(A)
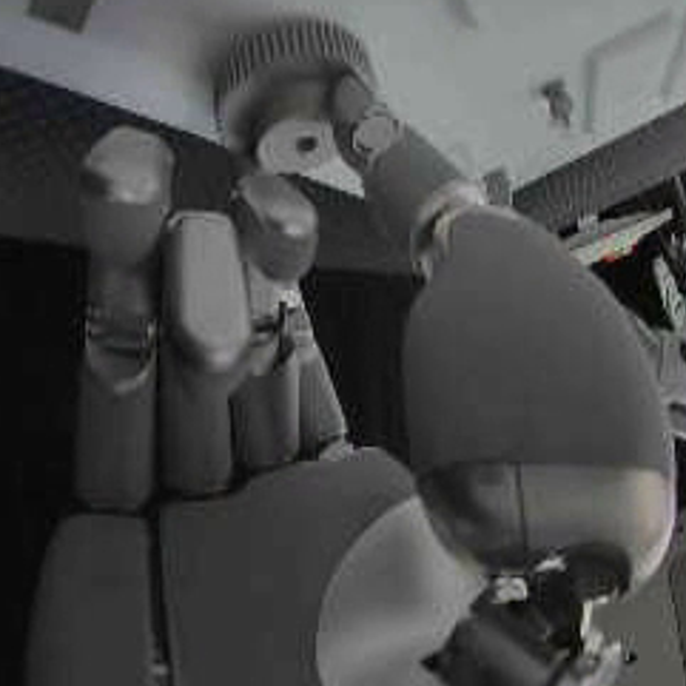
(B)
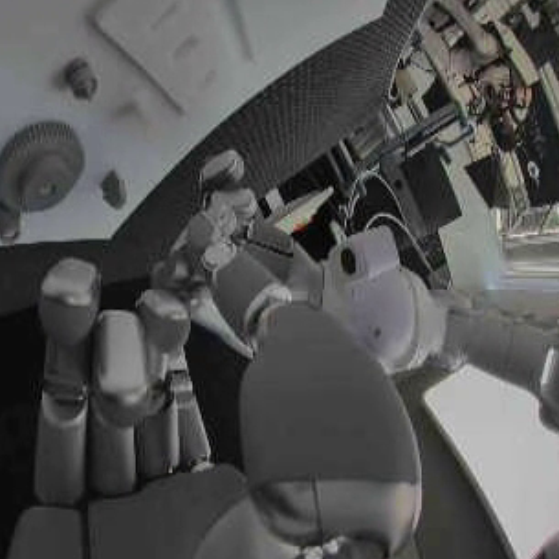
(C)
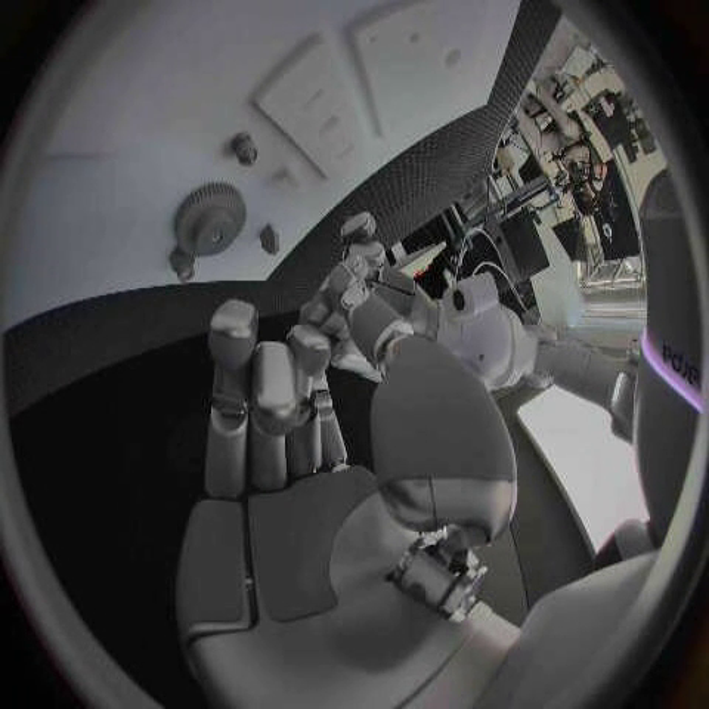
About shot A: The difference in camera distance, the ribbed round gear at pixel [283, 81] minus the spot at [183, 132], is -0.036 m.
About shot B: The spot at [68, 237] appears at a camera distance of 0.190 m.
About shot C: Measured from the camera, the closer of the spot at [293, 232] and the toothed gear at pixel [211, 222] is the toothed gear at pixel [211, 222].
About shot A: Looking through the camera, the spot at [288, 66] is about 0.102 m away.
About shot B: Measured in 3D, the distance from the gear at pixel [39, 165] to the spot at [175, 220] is 0.302 m.
